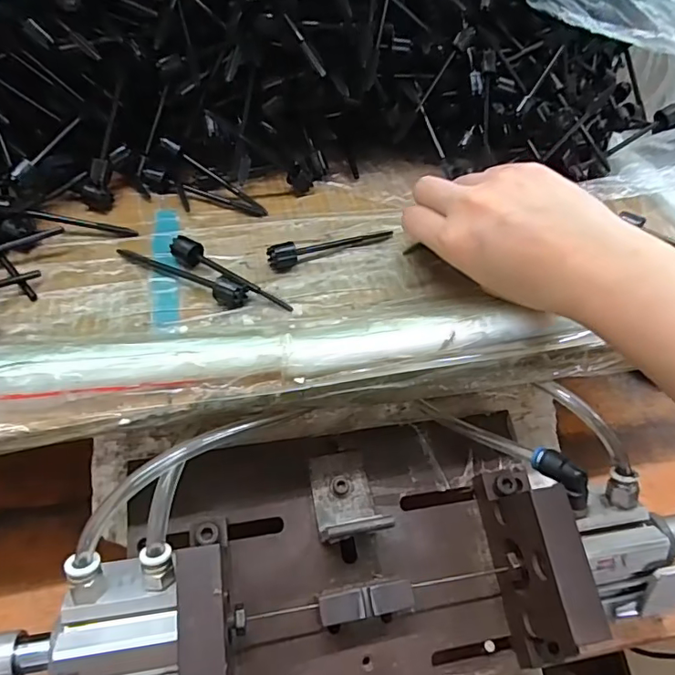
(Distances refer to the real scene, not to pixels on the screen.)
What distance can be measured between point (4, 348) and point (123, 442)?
10.1cm

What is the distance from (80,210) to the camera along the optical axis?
347 mm

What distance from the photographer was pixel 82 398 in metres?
0.243

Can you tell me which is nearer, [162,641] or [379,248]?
[162,641]

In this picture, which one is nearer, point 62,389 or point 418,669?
point 62,389

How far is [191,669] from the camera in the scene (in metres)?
0.216

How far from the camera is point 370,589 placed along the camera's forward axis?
0.273 m

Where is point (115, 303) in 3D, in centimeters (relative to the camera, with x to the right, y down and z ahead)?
(-12.5, -1.9, 29.4)

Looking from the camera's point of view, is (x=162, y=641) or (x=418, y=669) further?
(x=418, y=669)

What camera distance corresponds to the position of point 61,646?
221 millimetres

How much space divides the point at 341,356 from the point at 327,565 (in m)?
0.129

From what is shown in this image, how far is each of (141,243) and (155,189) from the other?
56 mm

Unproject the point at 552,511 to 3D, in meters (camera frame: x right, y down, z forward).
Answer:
(0.108, 0.087, 0.261)

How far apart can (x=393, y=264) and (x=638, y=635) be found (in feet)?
0.923

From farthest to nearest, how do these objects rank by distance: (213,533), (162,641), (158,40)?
(158,40), (213,533), (162,641)

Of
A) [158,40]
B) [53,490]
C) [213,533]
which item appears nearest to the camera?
[213,533]

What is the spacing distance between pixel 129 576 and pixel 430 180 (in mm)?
261

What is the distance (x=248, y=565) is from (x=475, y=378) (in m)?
0.168

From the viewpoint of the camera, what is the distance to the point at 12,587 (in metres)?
0.325

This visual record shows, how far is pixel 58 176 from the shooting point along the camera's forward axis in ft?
1.124

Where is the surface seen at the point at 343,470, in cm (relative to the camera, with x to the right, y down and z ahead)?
(0.4, 8.2, 32.0)

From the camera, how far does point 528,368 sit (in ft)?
0.941

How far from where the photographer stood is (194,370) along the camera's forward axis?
9.82 inches
